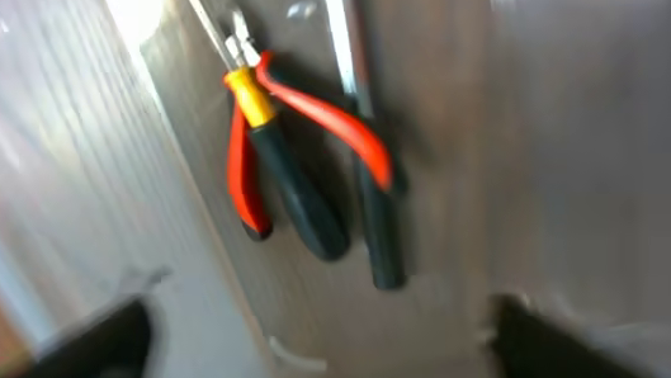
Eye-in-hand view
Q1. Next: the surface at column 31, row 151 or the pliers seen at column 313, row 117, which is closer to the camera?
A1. The pliers seen at column 313, row 117.

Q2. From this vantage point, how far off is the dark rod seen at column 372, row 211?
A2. 19.9 cm.

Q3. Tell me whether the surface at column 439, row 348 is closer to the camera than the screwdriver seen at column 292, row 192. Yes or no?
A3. No.

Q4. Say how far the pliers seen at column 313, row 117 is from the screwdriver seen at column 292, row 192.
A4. 3.6 cm.

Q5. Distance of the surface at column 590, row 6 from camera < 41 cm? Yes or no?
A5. Yes.

